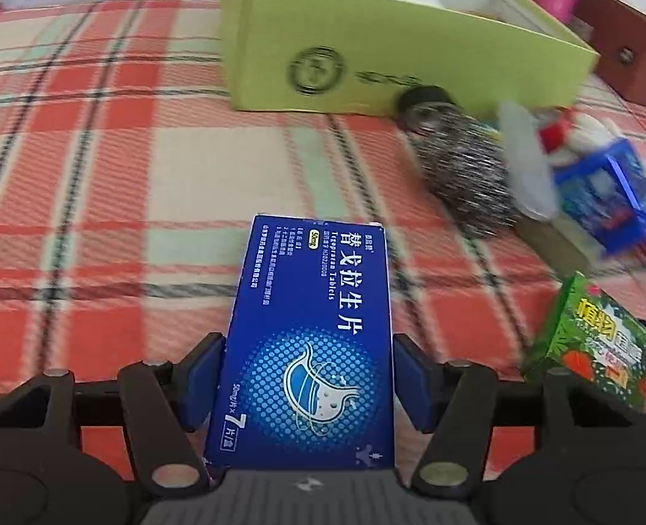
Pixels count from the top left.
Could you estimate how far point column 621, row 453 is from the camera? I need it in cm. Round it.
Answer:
Approx. 6 centimeters.
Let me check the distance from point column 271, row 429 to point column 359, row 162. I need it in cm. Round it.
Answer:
Approx. 18 centimeters.
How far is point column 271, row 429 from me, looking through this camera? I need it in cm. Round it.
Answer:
Approx. 12 centimeters.
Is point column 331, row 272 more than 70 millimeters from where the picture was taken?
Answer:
Yes.
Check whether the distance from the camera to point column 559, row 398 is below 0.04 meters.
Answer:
No.
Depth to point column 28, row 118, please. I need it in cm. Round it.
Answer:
Approx. 23 centimeters.
